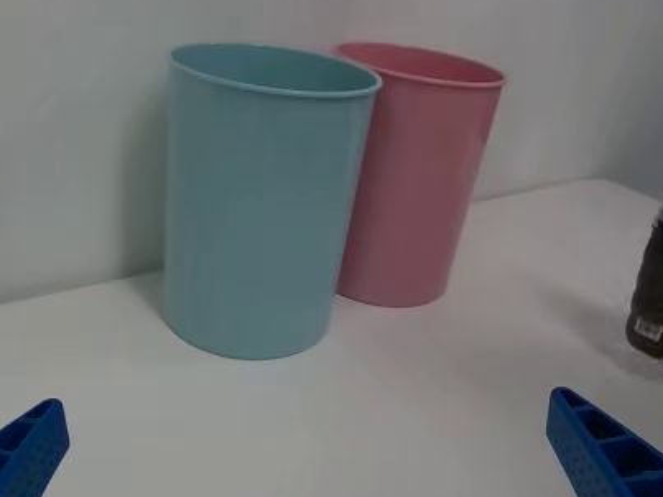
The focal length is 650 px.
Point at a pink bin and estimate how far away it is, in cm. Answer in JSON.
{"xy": [430, 130], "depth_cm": 53.4}
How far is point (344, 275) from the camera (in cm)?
59.9
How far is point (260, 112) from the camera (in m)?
0.414
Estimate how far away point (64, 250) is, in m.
0.539
